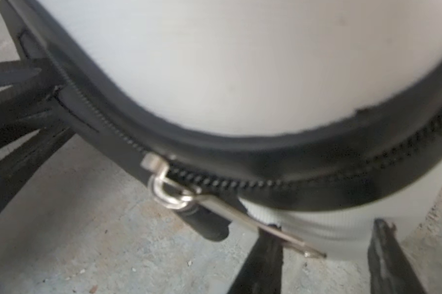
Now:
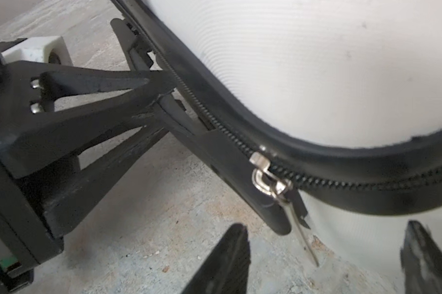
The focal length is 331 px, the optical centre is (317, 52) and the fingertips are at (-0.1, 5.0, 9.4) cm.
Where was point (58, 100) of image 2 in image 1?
out of view
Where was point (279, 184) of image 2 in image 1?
[185, 194]
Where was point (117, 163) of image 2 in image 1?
[6, 178]
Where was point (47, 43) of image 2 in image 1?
out of view
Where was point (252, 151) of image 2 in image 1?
[145, 151]
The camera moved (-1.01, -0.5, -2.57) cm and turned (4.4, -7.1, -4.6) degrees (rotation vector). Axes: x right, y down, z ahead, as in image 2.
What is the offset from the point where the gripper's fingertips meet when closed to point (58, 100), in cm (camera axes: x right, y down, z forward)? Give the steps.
Match in image 1: out of view, so can't triangulate
Depth by eye: about 19.0 cm
Right of the camera: about -14.9 cm
Down from the camera: about 2.5 cm
Offset = (right, down, depth) - fingertips = (-14.9, 2.5, 19.0) - (-0.1, 5.0, 9.4) = (-14.8, -2.5, 9.6) cm
Between the fingers? no
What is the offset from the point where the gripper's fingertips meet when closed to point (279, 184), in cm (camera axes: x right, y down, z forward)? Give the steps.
Match in image 1: (185, 194)
Lens distortion: small
Without the rotation = (185, 194) rotated by (-4.4, 7.1, 4.6) degrees = (215, 209)
Parallax in x = 215 - 279 = -64 px
Pixels from centre = 215 - 317 = -102 px
Depth = (focal length * move right - pixels from centre * move ahead) / parallax = (331 * (-1.01) - (-102) * (-2.57)) / (-64) = (-334.31 - 262.14) / (-64) = -596.45 / (-64) = 9.3 cm
Right of the camera: about -1.0 cm
Down from the camera: about 3.5 cm
Offset = (right, down, depth) - fingertips = (-1.0, 3.5, 9.3) - (-0.1, 5.0, 9.4) = (-0.9, -1.5, -0.1) cm
Between the fingers? maybe
